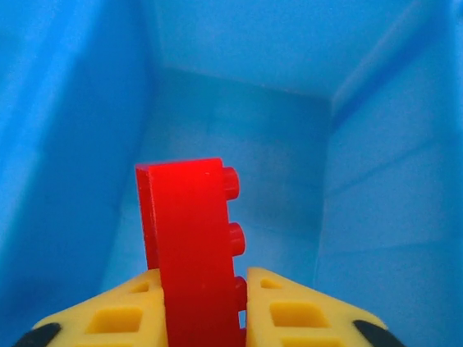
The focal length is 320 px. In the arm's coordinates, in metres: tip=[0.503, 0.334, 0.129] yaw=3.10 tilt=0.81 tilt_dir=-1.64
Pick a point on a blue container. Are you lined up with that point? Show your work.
Blue container: at (314, 77)
Going straight down, the gripper lands at: (205, 287)
Gap right in the image ~ 0.078 m
Gap up in the image ~ 0.128 m
Image right, in the arm's axes = (cos(yaw), sin(yaw)) = (cos(3.10), sin(3.10)) = (-0.999, 0.042)
Image up, in the arm's axes = (-sin(yaw), cos(yaw)) = (-0.042, -0.999)
Move = gap right * image right + gap up * image up = 0.078 * (-0.999, 0.042) + 0.128 * (-0.042, -0.999) = (-0.083, -0.125) m
New position = tip + move = (0.503, 0.334) + (-0.083, -0.125) = (0.420, 0.209) m
Distance to move = sqrt((-0.083)**2 + (-0.125)**2) = 0.150 m
Lined up (within 0.02 m)? 0.150 >= 0.02, so no
